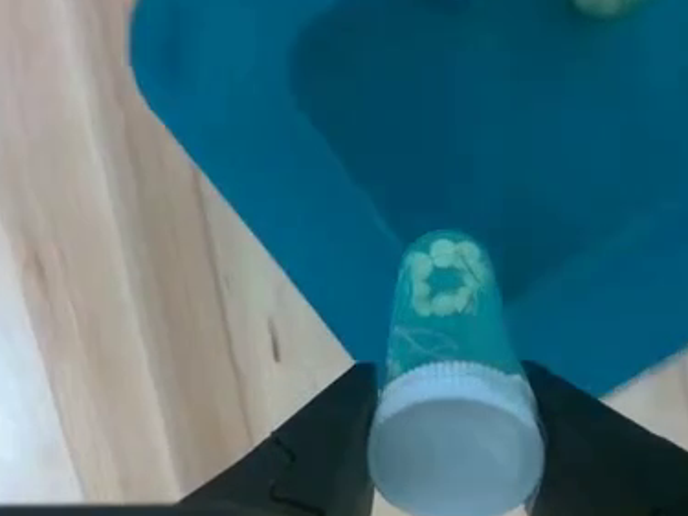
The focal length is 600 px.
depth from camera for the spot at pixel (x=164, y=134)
19.9 cm.

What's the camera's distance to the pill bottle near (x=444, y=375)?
8.0 cm.

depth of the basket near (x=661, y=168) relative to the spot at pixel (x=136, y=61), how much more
4.3 cm.

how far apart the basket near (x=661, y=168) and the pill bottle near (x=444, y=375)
12.8 cm.

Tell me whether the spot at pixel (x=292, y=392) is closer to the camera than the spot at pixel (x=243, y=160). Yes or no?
No.

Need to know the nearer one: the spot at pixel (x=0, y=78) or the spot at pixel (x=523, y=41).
The spot at pixel (x=523, y=41).

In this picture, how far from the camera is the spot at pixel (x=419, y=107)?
18.0 cm.

